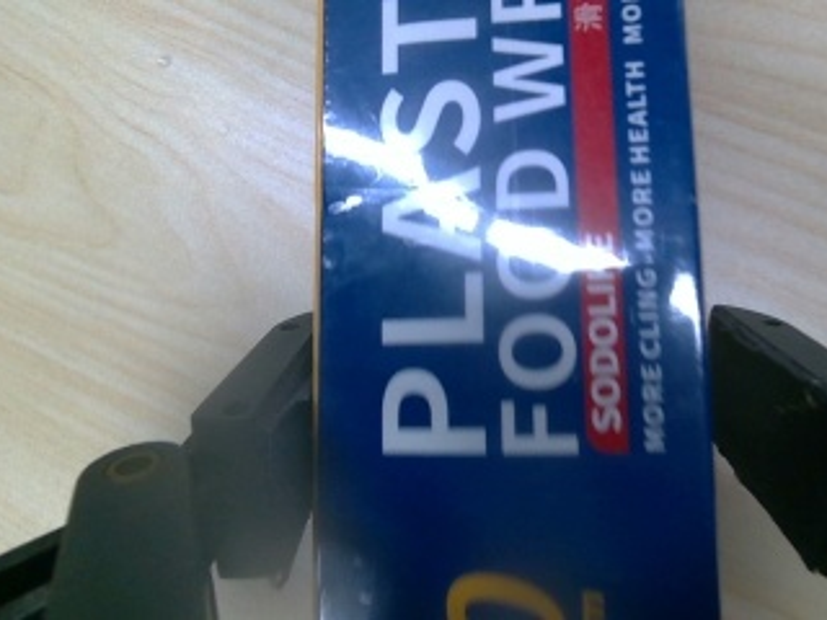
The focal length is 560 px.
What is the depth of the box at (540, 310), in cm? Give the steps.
True span: about 4.9 cm
Edge pixels: (321, 310), (701, 310)
Apparent span = 701 - 321 = 380 px
Depth = focal length * true span / apparent span = 560 * 4.9 / 380 = 7.2 cm
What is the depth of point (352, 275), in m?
0.076
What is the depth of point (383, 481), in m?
0.072
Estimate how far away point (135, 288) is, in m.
0.136
